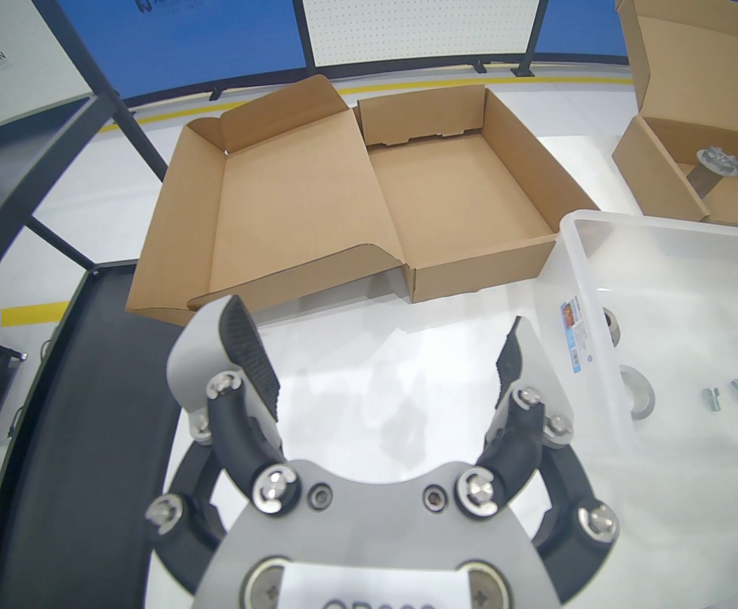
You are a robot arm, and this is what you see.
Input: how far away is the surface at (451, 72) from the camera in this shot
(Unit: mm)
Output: That's 1508 millimetres.
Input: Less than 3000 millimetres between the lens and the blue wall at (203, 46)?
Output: yes
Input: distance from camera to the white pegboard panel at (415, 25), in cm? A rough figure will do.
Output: 131 centimetres.
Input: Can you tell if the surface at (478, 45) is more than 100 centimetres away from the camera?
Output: yes
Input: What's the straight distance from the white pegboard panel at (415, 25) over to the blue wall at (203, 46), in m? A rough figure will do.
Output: Just about 1.06 metres.
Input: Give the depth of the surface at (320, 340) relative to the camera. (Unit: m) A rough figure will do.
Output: I'd say 0.28 metres.
